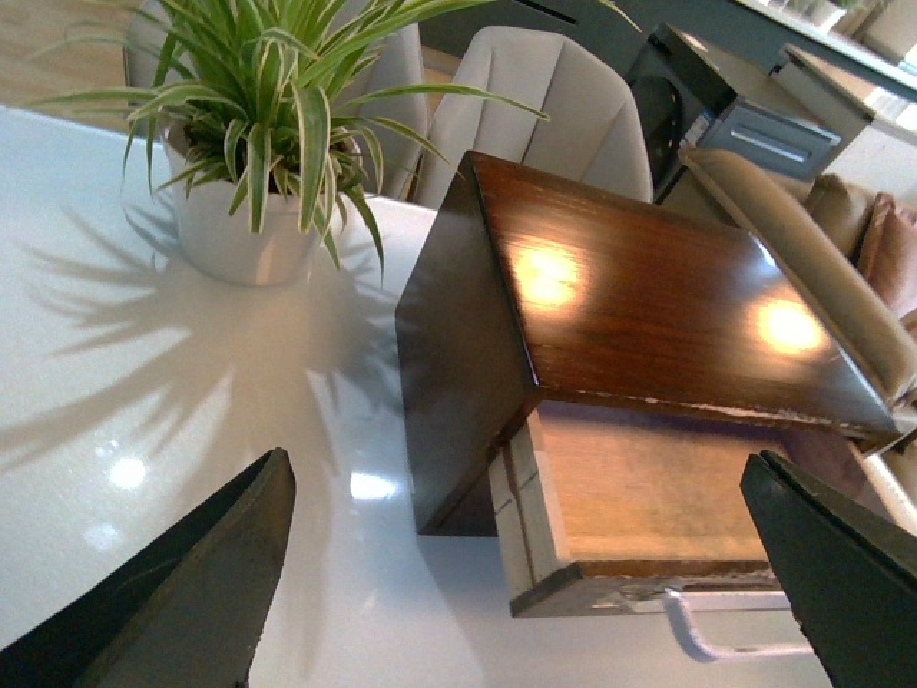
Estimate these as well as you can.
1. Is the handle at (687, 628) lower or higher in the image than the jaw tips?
lower
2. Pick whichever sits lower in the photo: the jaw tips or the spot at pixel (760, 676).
the spot at pixel (760, 676)
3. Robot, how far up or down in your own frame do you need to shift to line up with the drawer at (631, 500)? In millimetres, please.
232 mm down
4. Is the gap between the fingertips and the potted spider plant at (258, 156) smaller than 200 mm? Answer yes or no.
no
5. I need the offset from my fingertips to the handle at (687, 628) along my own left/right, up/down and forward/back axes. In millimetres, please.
120 mm to the right, 224 mm down and 120 mm forward
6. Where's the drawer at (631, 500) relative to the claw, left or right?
right
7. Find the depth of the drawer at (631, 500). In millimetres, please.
415 mm
